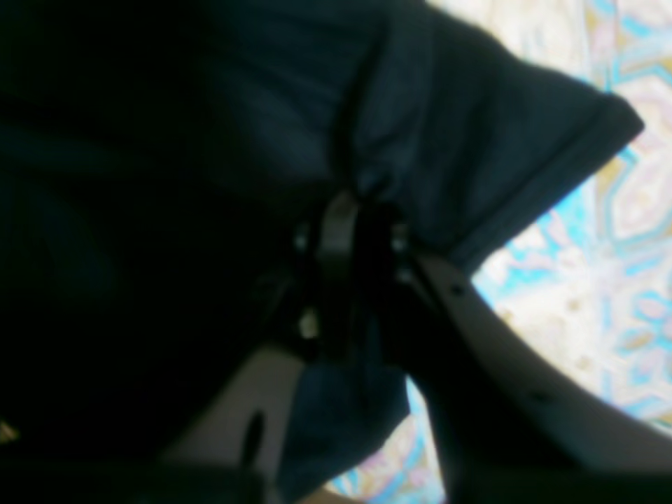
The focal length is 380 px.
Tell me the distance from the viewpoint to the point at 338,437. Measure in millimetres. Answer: 162 millimetres.
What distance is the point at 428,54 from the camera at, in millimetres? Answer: It's roughly 129 millimetres from the lens.
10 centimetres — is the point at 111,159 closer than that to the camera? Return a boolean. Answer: false
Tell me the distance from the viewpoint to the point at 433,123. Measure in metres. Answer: 0.136 metres or so.
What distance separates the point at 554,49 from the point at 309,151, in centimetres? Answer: That's roughly 10.7 centimetres.
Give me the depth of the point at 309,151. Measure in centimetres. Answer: Estimated at 13.5 centimetres.
